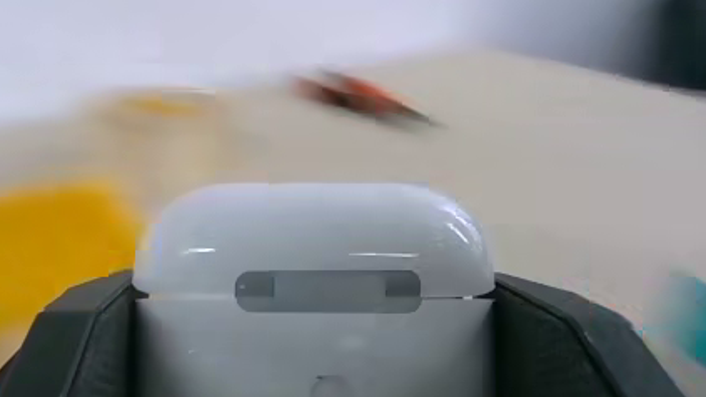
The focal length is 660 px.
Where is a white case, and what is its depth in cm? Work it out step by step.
Location: (316, 351)
Endpoints: (138, 352), (493, 348)
Size in the image = sqrt((493 - 138)^2 + (352 - 348)^2) = 355 px
True size: about 4.9 cm
Depth = focal length * true size / size in the image = 660 * 4.9 / 355 = 9.1 cm
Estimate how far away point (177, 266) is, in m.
0.09
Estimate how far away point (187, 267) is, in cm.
8.7
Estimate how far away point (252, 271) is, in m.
0.09
